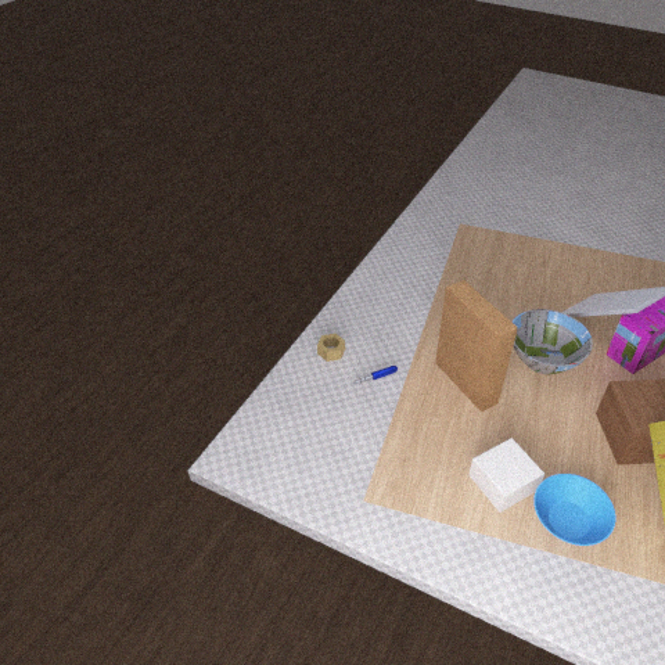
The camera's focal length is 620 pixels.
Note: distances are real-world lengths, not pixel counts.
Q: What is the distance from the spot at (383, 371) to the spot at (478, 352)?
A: 160 mm
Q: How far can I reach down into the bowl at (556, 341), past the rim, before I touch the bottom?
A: 46 mm
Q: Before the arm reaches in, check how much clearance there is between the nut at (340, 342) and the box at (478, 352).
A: 143 mm
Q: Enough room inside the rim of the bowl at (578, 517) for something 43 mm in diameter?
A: yep
